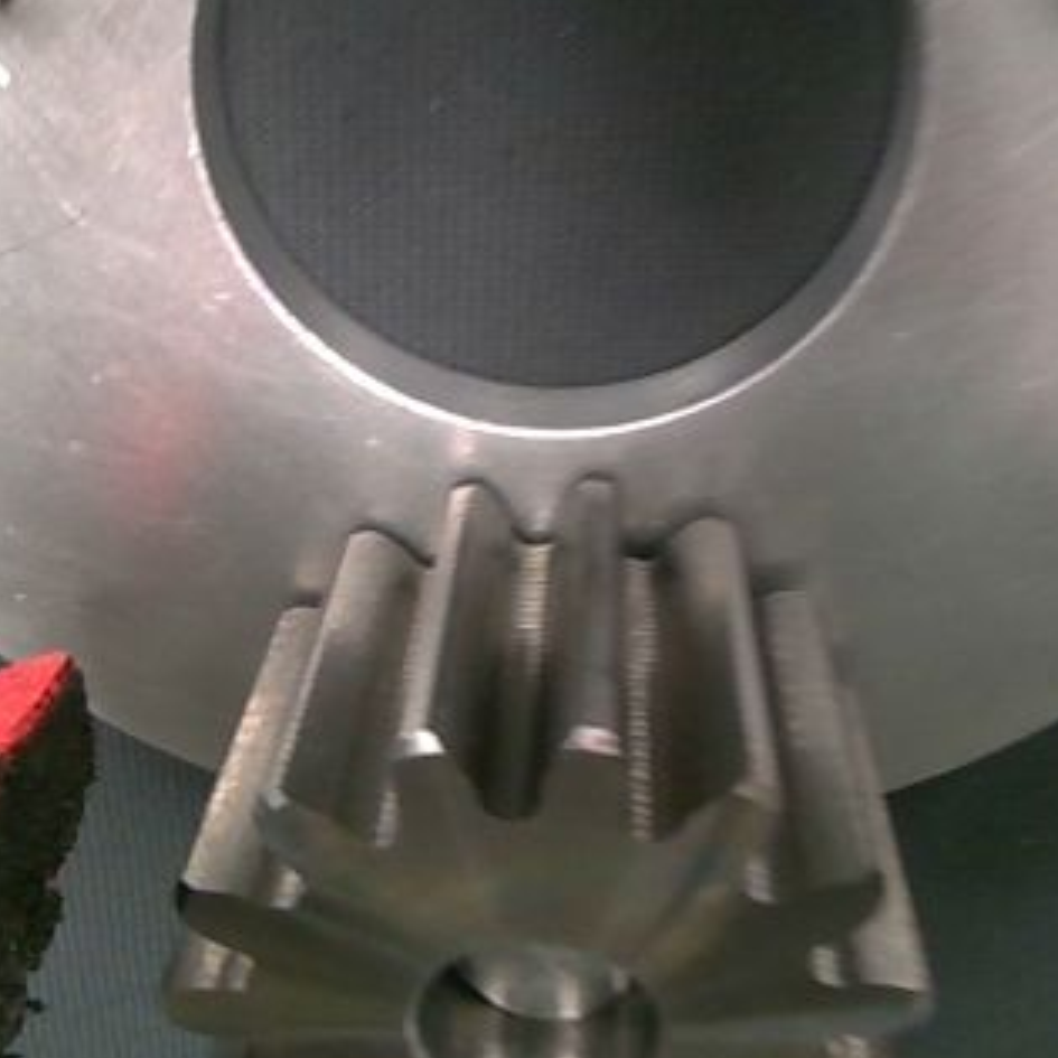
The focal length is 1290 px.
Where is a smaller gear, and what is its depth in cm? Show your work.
Position in the image: (545, 888)
Edges: (206, 824), (885, 824)
Apparent span = 885 - 206 = 679 px
Physical span ≈ 4.5 cm
Depth = focal length * physical span / apparent span = 1290 * 4.5 / 679 = 8.5 cm
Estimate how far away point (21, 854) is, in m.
0.085
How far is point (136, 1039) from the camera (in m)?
0.157
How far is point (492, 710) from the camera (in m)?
0.085
